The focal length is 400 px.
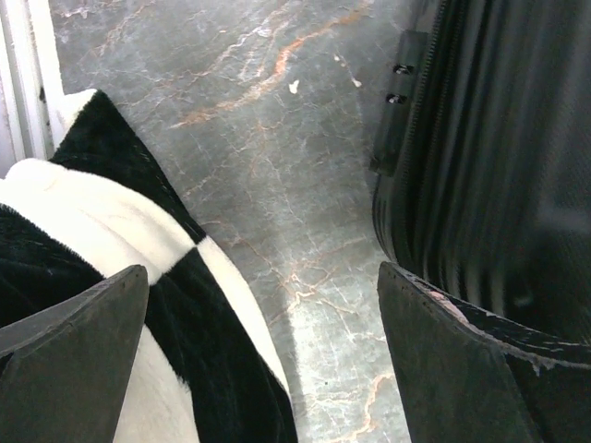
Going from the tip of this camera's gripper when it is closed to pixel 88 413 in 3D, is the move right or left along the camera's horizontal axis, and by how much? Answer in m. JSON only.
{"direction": "left", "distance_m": 0.039}

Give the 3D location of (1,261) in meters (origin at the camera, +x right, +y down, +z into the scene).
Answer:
(-0.100, 0.014, 0.128)

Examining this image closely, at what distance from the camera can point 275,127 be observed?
311 mm

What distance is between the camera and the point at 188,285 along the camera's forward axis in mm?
222

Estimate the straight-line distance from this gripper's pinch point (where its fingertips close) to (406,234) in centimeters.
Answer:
11.0

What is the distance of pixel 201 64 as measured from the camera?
12.07 inches

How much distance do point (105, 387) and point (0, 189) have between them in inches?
5.91

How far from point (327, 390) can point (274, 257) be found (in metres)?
0.117

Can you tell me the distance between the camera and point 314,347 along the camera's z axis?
324mm

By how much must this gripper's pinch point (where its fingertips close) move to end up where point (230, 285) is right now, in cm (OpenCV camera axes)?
(-3.6, 2.9, 14.9)

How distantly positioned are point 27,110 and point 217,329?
0.262 meters

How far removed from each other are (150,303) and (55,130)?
0.763 ft

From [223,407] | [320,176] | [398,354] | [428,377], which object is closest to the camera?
[428,377]

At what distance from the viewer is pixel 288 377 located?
0.325 m

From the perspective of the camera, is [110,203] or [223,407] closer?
[223,407]

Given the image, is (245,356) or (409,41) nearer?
(409,41)

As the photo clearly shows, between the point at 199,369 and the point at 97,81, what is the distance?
0.245 meters

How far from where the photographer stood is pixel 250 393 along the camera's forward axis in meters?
0.229

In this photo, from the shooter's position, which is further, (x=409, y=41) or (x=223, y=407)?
(x=409, y=41)

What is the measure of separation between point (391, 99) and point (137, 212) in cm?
16.4

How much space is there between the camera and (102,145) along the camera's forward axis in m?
0.287

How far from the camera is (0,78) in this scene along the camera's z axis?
0.351 meters

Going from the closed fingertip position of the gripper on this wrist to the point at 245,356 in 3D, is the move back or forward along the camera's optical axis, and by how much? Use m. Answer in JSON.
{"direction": "forward", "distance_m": 0.099}

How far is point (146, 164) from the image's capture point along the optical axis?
300 millimetres

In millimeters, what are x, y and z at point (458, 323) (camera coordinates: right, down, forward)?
(36, 23, 92)

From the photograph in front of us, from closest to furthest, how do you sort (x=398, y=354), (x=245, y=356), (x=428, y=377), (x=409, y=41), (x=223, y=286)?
(x=428, y=377) < (x=398, y=354) < (x=409, y=41) < (x=245, y=356) < (x=223, y=286)

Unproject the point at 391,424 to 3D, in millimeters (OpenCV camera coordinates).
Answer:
(78, 165, 329)
